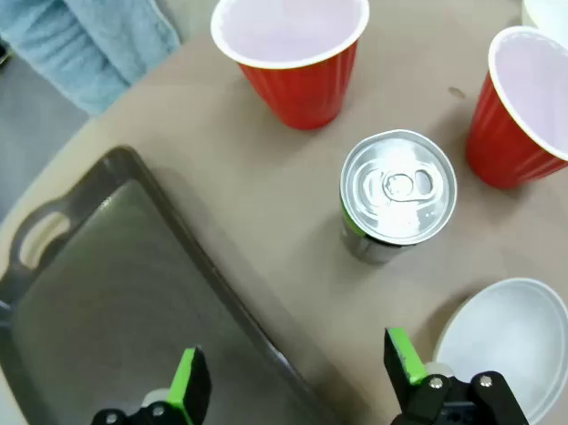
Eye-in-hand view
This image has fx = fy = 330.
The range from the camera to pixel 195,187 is 0.253 m.
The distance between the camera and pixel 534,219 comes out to 0.240 m.
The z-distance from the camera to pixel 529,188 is 0.246 m.
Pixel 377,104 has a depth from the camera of 0.267 m.
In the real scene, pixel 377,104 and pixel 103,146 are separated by 0.249 m, point to point.
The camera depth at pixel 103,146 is 0.269 m.
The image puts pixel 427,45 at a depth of 0.285 m.
